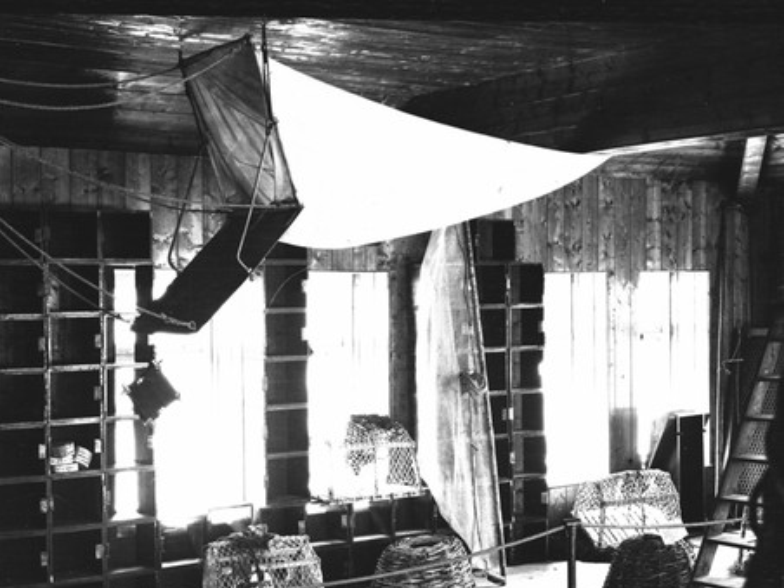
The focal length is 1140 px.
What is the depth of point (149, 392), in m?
4.99
